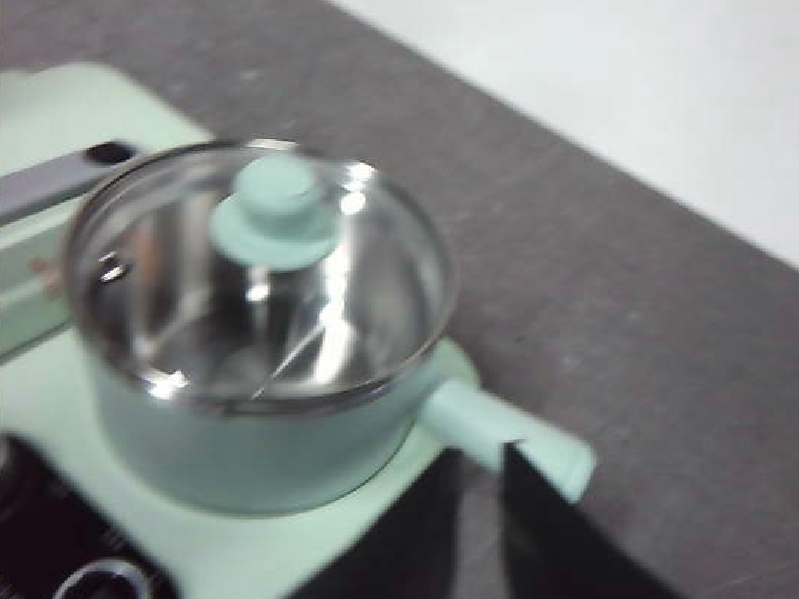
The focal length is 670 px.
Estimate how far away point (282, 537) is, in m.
0.296
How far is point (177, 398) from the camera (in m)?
0.237
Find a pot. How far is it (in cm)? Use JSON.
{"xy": [263, 288], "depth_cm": 30.2}
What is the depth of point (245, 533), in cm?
29.4
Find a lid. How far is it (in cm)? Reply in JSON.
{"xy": [312, 309], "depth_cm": 31.0}
